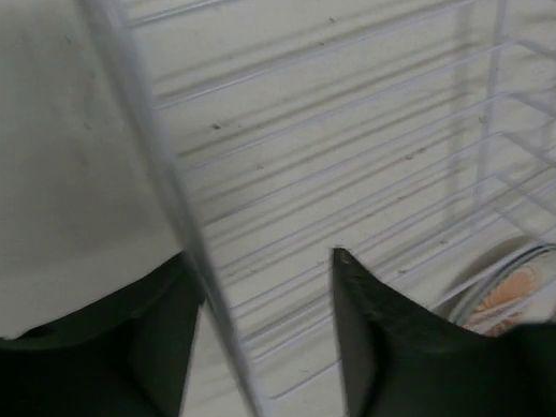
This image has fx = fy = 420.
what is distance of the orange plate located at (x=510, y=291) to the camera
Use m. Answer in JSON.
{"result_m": 0.427}
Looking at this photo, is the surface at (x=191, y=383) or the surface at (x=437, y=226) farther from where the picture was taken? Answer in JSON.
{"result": "surface at (x=437, y=226)"}
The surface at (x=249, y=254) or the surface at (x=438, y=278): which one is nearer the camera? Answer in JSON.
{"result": "surface at (x=249, y=254)"}
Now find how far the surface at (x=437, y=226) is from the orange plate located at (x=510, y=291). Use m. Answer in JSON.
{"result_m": 0.165}
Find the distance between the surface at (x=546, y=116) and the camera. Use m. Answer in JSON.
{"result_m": 0.334}
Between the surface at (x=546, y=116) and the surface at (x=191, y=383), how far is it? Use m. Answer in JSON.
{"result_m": 0.338}
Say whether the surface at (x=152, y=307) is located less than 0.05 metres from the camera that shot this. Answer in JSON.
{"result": false}
